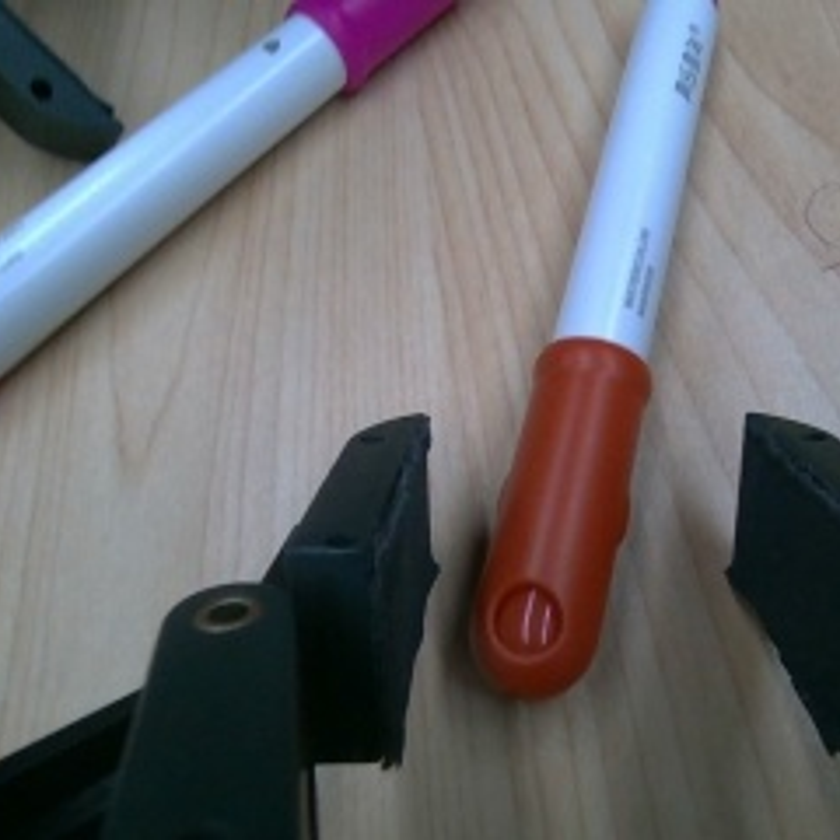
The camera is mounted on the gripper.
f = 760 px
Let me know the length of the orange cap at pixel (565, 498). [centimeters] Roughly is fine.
5 cm
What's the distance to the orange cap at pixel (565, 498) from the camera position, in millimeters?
96 mm
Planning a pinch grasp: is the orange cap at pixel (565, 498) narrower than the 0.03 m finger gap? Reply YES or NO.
YES
